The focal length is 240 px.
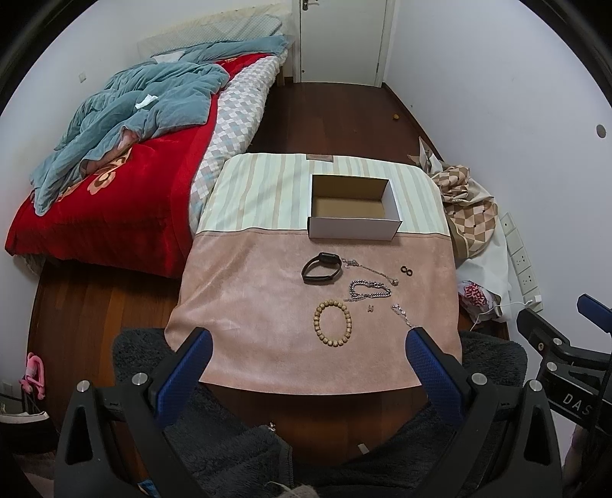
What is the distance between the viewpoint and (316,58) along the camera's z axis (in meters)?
1.71

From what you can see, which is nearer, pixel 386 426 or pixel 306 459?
pixel 306 459

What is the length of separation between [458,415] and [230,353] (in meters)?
0.38

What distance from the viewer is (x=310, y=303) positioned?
16.61 inches

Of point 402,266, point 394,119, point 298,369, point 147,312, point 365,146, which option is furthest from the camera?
point 394,119

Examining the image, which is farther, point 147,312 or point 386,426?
point 147,312

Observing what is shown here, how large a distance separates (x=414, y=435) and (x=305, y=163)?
2.165ft

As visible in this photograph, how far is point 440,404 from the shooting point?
0.235 feet

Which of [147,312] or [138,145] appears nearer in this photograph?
[138,145]

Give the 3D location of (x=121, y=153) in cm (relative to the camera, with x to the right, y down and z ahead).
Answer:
(-70.1, -40.2, 60.4)

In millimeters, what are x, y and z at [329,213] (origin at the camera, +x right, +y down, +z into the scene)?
(48, -105, 518)

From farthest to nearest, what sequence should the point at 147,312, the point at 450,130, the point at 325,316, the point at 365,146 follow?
the point at 365,146, the point at 450,130, the point at 147,312, the point at 325,316

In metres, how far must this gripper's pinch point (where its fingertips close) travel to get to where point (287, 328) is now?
0.28

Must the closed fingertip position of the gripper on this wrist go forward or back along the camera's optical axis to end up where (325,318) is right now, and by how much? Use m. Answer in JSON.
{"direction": "forward", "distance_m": 0.278}

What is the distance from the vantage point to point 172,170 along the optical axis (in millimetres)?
516

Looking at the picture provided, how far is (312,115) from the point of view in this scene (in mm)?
1569

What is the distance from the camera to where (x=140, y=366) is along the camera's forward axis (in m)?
0.28

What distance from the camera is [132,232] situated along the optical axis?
54.7 cm

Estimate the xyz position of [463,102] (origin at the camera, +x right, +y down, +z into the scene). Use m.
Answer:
(0.871, -0.877, 0.864)

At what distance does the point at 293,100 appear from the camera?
1711 mm

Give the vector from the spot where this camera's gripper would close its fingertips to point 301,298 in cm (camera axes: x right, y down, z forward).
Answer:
(-1.1, 3.6, 29.6)

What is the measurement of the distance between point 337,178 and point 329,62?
2222mm

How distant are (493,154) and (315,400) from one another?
4.263ft

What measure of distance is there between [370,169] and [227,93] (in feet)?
2.40

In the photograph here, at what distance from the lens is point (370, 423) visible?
2.180 ft

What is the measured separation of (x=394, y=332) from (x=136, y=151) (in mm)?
918

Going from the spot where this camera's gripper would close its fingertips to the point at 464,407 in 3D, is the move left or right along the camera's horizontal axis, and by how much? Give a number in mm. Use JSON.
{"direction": "right", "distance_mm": 56}
